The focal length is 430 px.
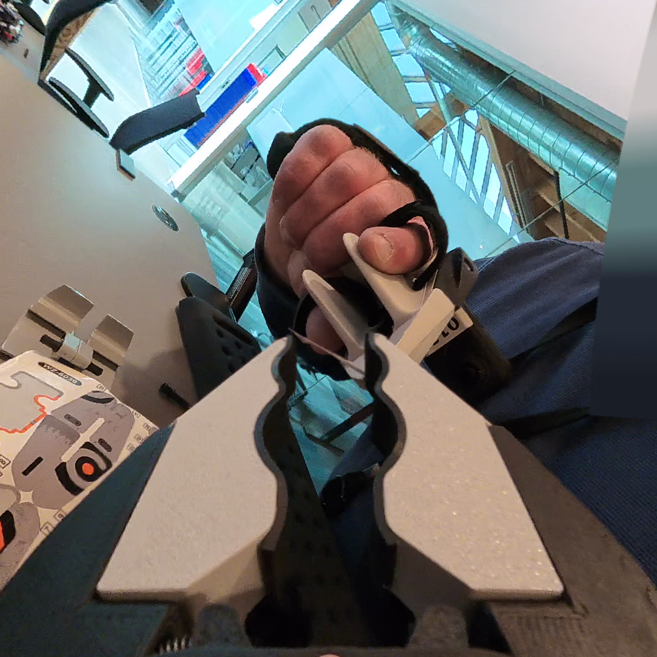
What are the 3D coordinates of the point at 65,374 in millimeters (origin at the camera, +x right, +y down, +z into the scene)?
(-133, 26, 220)

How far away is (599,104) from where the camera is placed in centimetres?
216.1

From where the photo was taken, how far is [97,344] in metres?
0.258

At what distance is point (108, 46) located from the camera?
5.327 meters

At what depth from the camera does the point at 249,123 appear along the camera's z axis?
4165 mm

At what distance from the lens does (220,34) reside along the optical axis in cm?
535.4

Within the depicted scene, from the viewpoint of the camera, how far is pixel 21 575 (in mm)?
61

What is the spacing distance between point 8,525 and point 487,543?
16.4 centimetres

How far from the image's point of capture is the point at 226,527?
0.068 m

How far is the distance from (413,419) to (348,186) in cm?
15.4

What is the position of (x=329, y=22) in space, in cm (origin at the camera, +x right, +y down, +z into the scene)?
(2.5, -244.8, 394.3)

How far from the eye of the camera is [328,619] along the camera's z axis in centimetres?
23.6

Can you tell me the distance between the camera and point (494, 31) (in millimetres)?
2783

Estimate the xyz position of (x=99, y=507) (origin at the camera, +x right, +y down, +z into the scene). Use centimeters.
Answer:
(-4.0, 3.2, 7.2)
